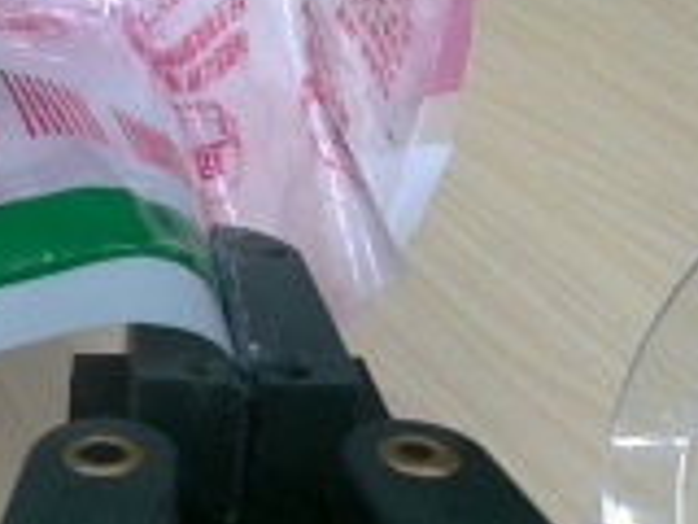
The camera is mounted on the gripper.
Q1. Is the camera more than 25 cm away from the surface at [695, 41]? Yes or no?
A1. yes

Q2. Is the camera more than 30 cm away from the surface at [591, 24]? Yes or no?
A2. yes

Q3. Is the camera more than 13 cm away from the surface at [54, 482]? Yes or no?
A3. no

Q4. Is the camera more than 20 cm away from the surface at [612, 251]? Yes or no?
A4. yes

